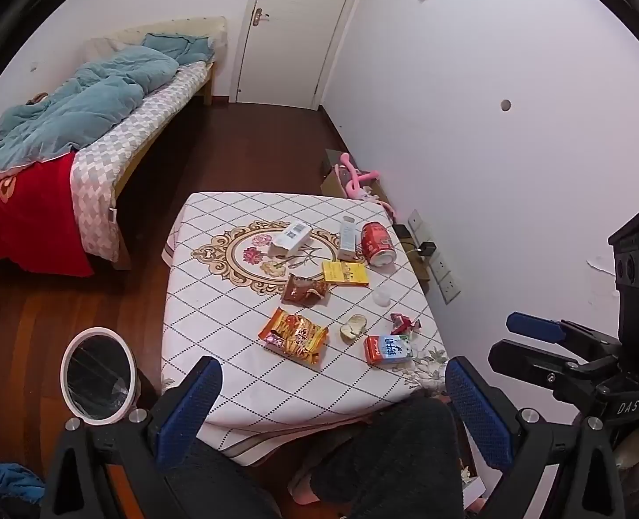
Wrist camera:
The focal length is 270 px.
### If you measured from the camera, how much farther would pixel [518, 400] be than pixel [206, 393]? Report lengths in inches.
19.5 inches

### Find the real distance, not the image one, between pixel [137, 306] and pixel [550, 218]. Report lengths in inches.
53.1 inches

### i need the depth for pixel [238, 147]
Report lengths in inches.
65.1 inches

### Figure out the depth difference between pixel [231, 300] and the closer pixel [375, 436]
Report lengths in inches.
3.5 inches

### What's the spatial distance between pixel [238, 147] and pixel [231, 300]? Report lengths in inches.
58.5 inches

### Find the depth of pixel [137, 306]. Report lengths in inches.
32.1 inches

### Tell me the distance from the viewpoint to pixel [550, 218]. Report lengths in inches.
20.8 inches

